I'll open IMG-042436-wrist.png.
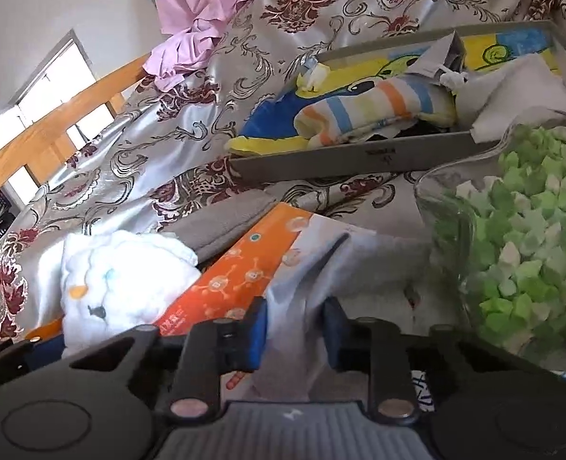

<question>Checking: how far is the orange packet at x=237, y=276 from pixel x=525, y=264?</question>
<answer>~151 mm.</answer>
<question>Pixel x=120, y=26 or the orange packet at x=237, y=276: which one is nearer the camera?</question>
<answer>The orange packet at x=237, y=276.</answer>
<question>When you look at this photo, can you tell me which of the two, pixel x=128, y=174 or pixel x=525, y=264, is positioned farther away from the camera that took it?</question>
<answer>Pixel x=128, y=174.</answer>
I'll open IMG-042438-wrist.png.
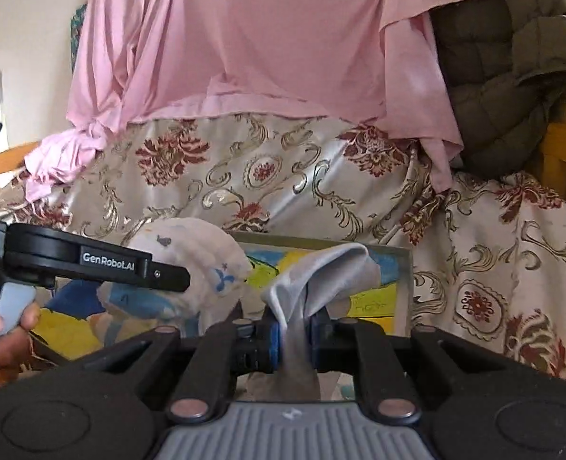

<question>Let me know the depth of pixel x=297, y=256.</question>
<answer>~430 mm.</answer>
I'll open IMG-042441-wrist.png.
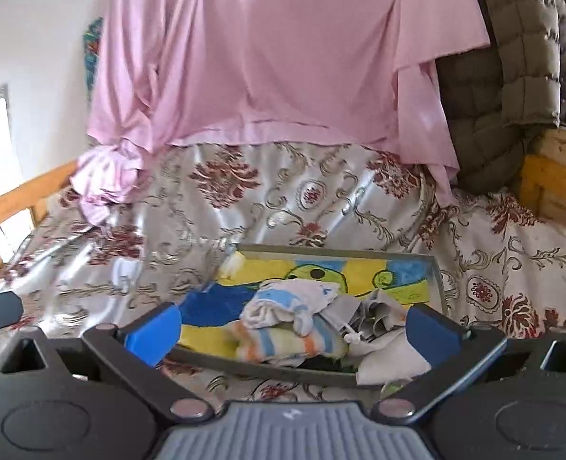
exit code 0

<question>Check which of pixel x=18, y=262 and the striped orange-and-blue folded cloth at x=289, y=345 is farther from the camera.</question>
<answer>Pixel x=18, y=262.</answer>
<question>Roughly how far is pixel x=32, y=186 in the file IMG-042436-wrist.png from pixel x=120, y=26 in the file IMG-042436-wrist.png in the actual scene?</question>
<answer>~1001 mm.</answer>
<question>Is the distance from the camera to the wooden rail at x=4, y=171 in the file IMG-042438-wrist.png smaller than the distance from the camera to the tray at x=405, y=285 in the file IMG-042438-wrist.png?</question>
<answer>No.</answer>
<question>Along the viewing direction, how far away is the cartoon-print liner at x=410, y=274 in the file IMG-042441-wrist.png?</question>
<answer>~551 mm.</answer>
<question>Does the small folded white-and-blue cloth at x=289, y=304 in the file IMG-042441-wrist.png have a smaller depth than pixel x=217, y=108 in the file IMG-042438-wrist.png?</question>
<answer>Yes.</answer>
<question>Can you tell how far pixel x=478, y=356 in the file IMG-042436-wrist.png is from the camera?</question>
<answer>~72 mm.</answer>
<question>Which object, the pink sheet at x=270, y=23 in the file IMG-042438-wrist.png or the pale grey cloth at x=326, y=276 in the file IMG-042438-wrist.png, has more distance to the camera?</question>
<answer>The pink sheet.</answer>
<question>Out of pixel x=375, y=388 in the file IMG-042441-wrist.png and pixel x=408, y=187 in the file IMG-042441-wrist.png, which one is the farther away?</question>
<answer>Pixel x=408, y=187 in the file IMG-042441-wrist.png.</answer>
